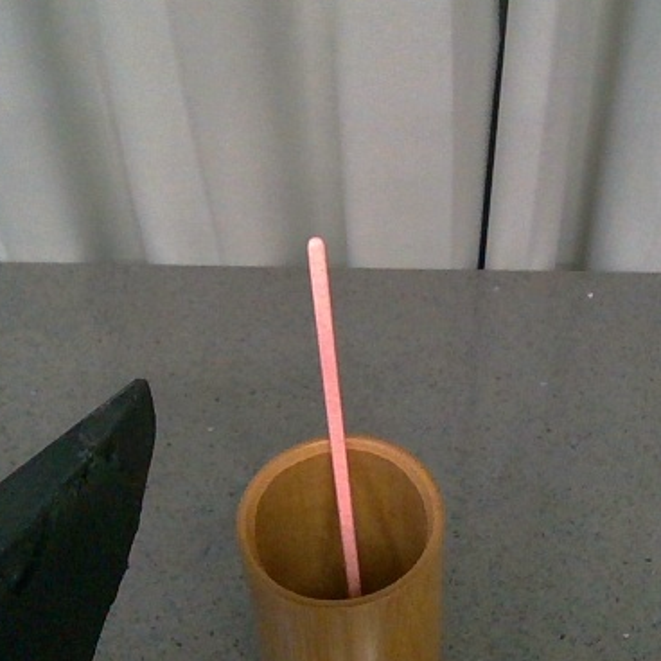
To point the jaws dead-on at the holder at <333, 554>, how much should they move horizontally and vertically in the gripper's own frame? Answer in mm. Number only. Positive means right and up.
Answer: -28, -220
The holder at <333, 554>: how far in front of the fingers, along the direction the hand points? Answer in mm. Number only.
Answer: 136
